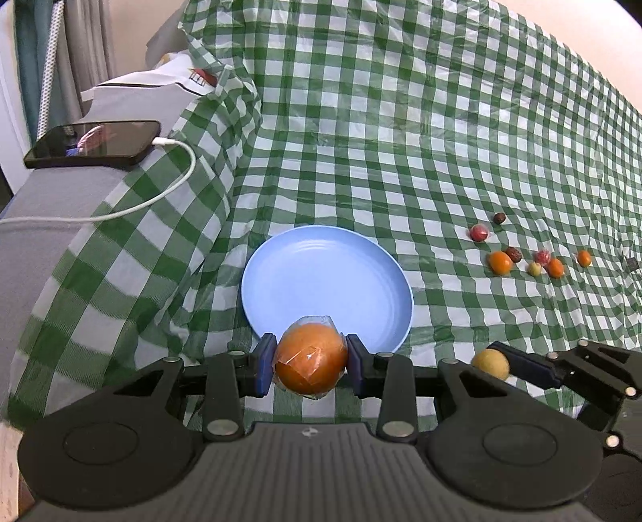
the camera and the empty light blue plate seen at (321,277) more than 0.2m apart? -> Yes
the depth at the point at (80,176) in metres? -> 0.209
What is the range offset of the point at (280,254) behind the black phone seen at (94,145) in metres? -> 0.144
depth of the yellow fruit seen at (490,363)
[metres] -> 0.149
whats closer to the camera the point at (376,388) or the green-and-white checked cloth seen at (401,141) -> point at (376,388)
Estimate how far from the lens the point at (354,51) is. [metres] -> 0.488
